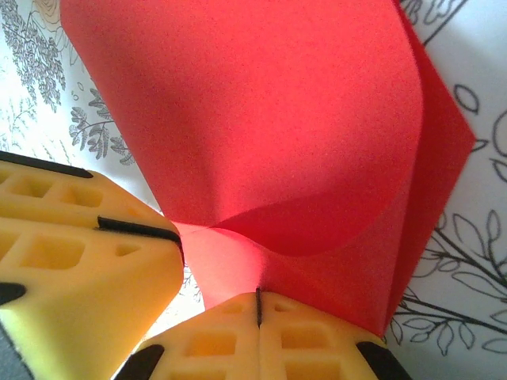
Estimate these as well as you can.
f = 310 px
Aiming the end effector at the red paper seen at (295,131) requires, in the camera image, a move up.
Centering the tool tip on the red paper calls for a sideways translation of 7 mm right.
